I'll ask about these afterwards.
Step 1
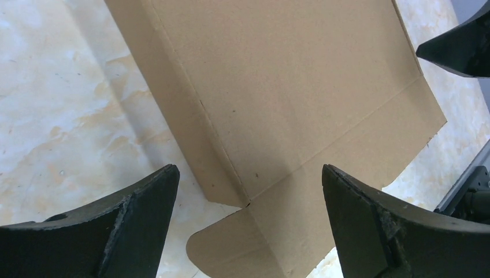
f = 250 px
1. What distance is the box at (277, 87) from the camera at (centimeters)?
The picture puts the box at (277, 87) at a depth of 16.8 centimetres.
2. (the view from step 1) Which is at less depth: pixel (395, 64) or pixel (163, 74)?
Of the two, pixel (395, 64) and pixel (163, 74), the one nearest the camera is pixel (163, 74).
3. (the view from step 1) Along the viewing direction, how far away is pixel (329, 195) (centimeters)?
The estimated depth of pixel (329, 195) from the camera is 13.6 centimetres.
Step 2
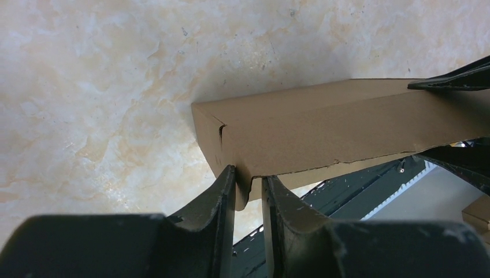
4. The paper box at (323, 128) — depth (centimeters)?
In camera coordinates, the paper box at (323, 128) has a depth of 17.4 centimetres.
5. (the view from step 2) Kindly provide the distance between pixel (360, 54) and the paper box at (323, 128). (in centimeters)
The distance of pixel (360, 54) from the paper box at (323, 128) is about 29.1 centimetres.
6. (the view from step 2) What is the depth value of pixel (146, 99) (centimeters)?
The distance from the camera to pixel (146, 99) is 32.0 centimetres.
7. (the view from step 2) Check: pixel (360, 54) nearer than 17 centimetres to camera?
No.
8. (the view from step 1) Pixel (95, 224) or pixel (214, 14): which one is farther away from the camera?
In terms of distance to the camera, between pixel (95, 224) and pixel (214, 14) the larger belongs to pixel (214, 14).
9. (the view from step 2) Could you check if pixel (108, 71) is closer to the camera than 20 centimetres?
No.
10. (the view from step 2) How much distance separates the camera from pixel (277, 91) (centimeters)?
The camera is separated from pixel (277, 91) by 37.2 centimetres.
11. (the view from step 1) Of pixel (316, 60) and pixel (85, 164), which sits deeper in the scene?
Looking at pixel (316, 60) and pixel (85, 164), the one further back is pixel (316, 60).
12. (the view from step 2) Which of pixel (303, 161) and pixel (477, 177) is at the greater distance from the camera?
Of pixel (303, 161) and pixel (477, 177), the one sitting further away is pixel (477, 177).
